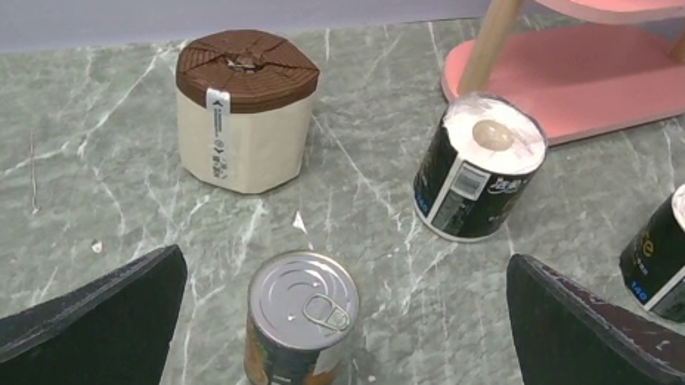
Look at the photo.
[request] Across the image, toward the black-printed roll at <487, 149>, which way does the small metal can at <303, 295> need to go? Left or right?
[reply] right
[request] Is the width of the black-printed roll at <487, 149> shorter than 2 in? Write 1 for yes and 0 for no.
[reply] 0
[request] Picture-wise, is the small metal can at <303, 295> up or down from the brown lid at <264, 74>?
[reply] down
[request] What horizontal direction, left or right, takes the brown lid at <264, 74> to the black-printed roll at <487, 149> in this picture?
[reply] right
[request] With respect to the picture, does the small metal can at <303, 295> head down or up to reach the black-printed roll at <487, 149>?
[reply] up
